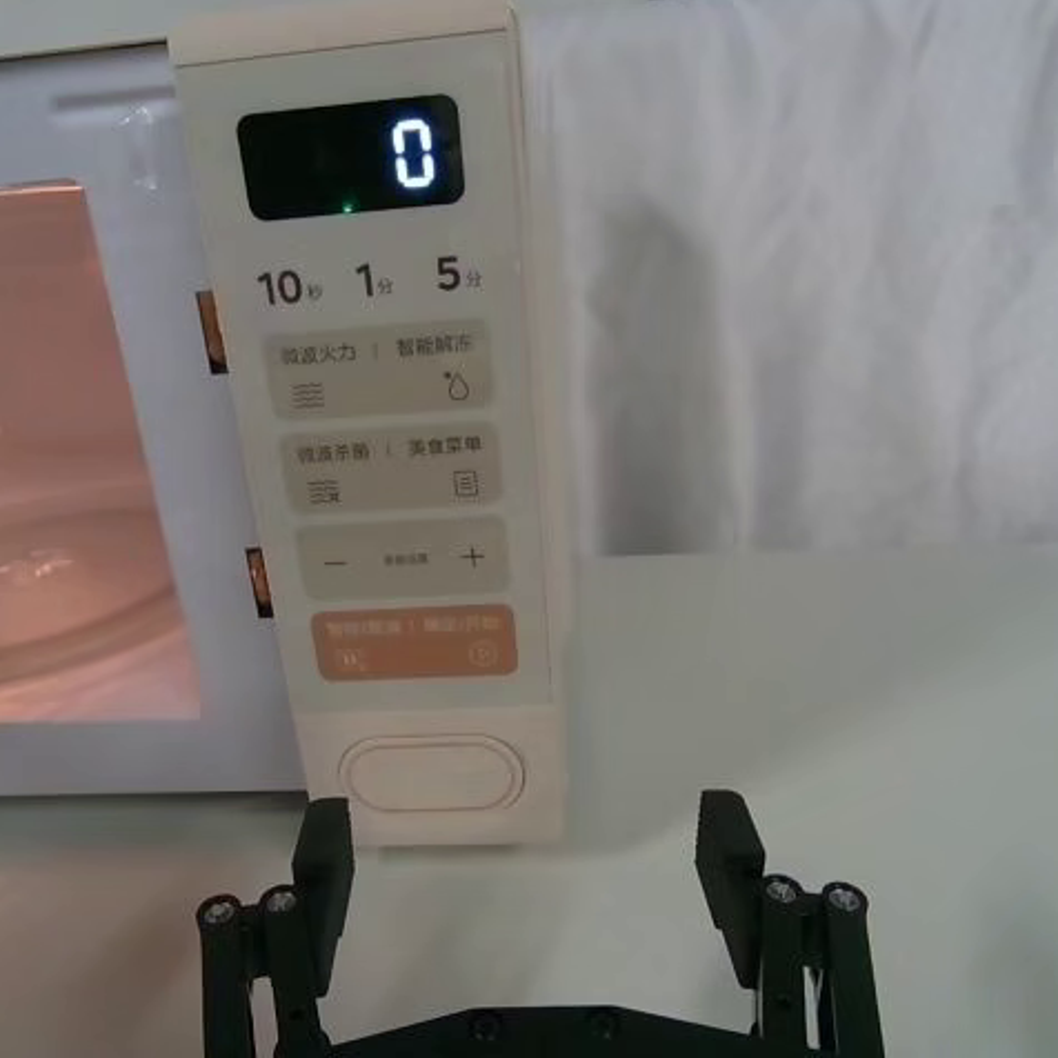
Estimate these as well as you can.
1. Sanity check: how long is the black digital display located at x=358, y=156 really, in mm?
52
